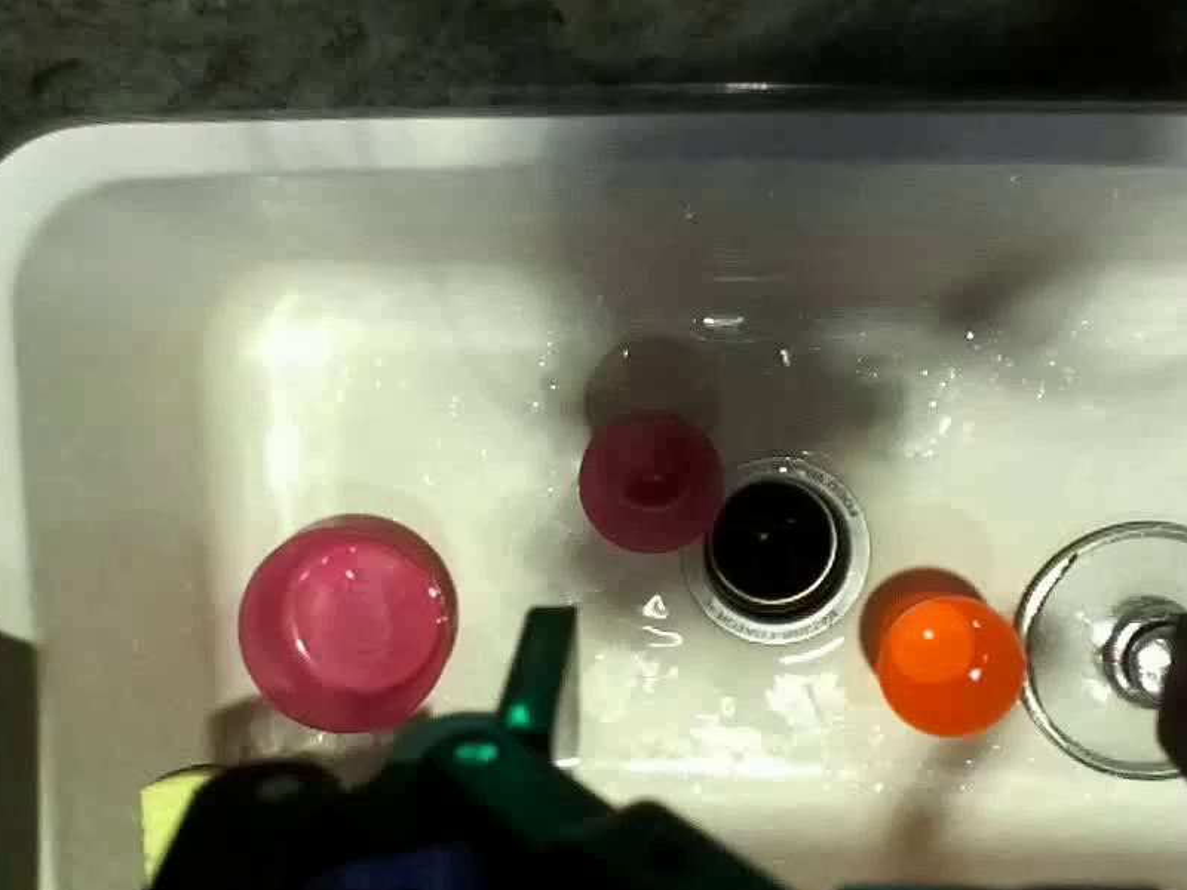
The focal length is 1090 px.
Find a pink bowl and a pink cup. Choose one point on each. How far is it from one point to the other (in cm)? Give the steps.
Pink bowl: pixel (349, 625), depth: about 66.4 cm
Pink cup: pixel (652, 482), depth: about 57.0 cm
Difference in the image plane: about 20.3 cm
Depth difference = 66.4 - 57.0 = 9.4 cm
Distance = sqrt(difference in the image plane^2 + depth difference^2) = sqrt(20.3^2 + 9.4^2) = 22.4 cm
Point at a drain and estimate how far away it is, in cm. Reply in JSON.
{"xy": [775, 543], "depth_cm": 65.7}
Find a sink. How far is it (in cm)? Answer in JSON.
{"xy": [448, 143], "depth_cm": 46.4}
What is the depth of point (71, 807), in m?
0.527
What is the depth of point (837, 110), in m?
0.463
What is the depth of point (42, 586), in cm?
50.5
